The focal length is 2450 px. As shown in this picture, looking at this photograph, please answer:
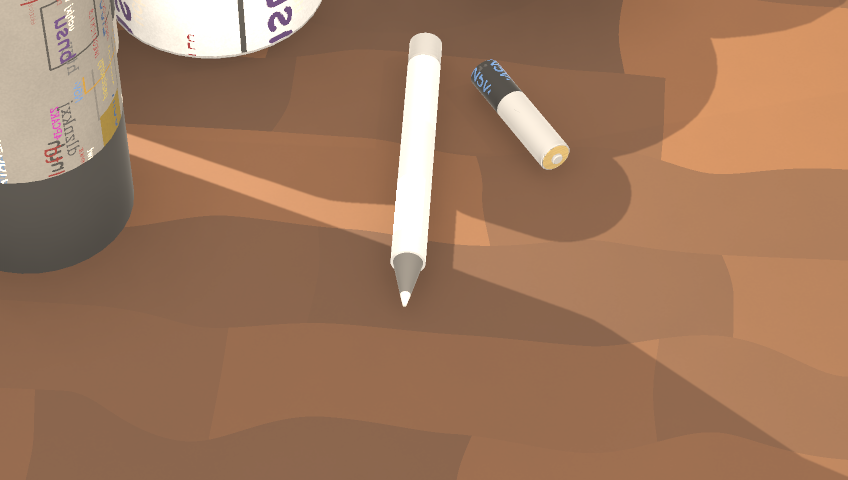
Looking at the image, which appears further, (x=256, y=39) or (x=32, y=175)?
(x=256, y=39)

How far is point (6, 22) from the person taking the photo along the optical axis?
66.4 centimetres

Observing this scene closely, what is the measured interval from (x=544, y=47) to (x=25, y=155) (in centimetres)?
19.0

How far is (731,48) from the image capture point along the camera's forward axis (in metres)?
0.806

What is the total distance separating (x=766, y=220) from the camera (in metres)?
0.755

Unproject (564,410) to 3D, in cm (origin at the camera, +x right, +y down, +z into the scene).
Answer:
(4.0, 4.9, 70.6)

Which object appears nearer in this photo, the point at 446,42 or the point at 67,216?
the point at 67,216

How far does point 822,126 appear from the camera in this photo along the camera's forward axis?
78.2 cm

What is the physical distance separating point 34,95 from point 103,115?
3.1 cm

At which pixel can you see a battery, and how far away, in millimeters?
(520, 114), 771 millimeters

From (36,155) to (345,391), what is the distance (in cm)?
11.2

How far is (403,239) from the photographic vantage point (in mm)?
736

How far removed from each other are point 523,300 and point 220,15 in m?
0.140

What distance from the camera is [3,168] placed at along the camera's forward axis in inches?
27.78

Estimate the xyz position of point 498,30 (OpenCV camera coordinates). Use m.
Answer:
(0.025, -0.069, 0.812)

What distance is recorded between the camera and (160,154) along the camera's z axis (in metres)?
0.774

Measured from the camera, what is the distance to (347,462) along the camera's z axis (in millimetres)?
693
